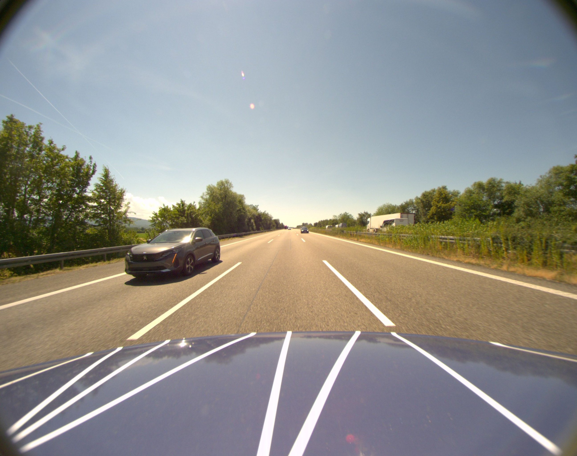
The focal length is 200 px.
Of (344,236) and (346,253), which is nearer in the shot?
(346,253)

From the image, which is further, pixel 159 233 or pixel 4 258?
pixel 159 233

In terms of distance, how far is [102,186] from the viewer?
46.4 feet

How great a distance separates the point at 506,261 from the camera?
715 centimetres

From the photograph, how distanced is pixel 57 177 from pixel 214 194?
86.9 feet

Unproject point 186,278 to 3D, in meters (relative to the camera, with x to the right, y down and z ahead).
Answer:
(-3.41, 1.59, 6.71)

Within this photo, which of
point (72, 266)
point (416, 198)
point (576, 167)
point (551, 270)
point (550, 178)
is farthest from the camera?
point (416, 198)

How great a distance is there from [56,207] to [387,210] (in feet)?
215

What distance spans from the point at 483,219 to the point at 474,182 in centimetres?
774

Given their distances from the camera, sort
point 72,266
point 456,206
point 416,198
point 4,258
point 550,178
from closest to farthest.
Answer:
point 4,258, point 72,266, point 550,178, point 456,206, point 416,198

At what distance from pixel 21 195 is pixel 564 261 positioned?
76.1 feet

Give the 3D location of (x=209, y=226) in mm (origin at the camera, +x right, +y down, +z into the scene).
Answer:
(-13314, -603, 33474)

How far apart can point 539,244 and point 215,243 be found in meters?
11.5

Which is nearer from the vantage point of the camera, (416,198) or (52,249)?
(52,249)

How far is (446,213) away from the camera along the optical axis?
133 feet

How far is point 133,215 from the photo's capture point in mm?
16406

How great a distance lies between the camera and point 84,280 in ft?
23.7

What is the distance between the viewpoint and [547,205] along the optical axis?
25808 millimetres

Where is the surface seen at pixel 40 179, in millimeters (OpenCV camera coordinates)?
(-13014, -2631, 10580)

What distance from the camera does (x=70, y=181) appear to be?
1230 cm

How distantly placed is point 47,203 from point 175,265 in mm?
10947

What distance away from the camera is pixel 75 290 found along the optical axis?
605cm

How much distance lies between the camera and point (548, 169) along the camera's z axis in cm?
2613
